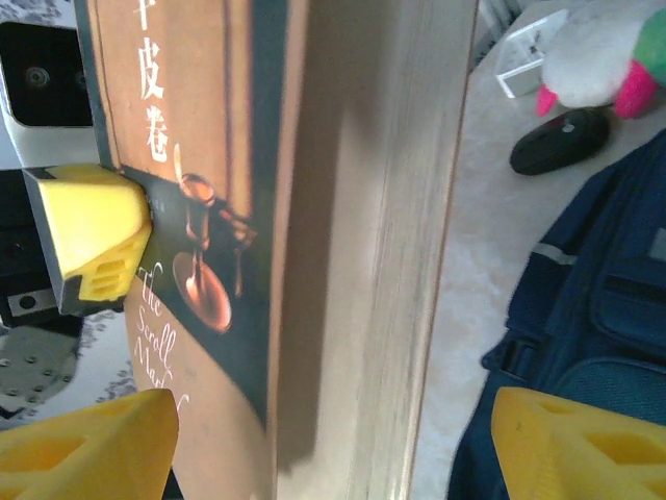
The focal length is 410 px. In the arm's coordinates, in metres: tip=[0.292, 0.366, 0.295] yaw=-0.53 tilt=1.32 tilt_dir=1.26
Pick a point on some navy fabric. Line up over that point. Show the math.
Navy fabric: at (584, 341)
Going straight down, the gripper lands at: (336, 409)
Error right in the image ≈ 0.034 m
Error up in the image ≈ 0.118 m
Image right, in the arm's axes = (cos(yaw), sin(yaw)) = (cos(-0.53), sin(-0.53)) = (0.863, -0.506)
Image up, in the arm's axes = (-sin(yaw), cos(yaw)) = (0.506, 0.863)
Move = error right · image right + error up · image up = 0.034 · (0.863, -0.506) + 0.118 · (0.506, 0.863) = (0.089, 0.085) m
Goal = tip + move = (0.292, 0.366) + (0.089, 0.085) = (0.381, 0.451) m
Length of the move = √(0.089² + 0.085²) = 0.123 m
Already lined up (within 0.02 m)? 0.123 ≥ 0.02, so no
